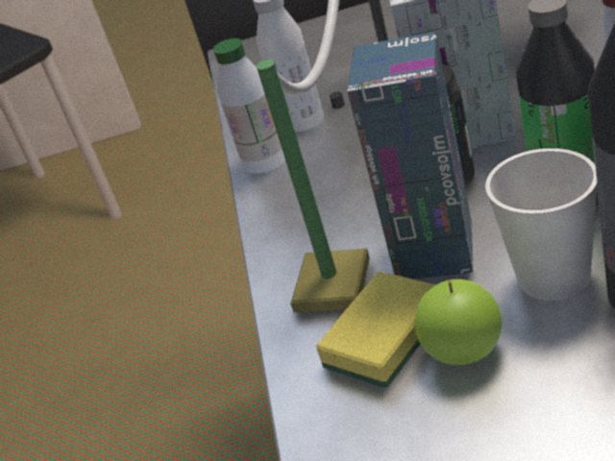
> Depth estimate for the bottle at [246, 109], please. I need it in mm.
1005 mm
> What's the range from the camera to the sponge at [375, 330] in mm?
773 mm
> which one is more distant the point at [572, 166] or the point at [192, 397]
the point at [192, 397]
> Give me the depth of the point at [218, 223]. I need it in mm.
2222 mm
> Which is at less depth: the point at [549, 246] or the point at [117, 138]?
the point at [549, 246]
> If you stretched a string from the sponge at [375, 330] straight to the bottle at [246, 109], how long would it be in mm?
329 mm
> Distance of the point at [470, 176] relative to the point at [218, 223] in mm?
1339 mm
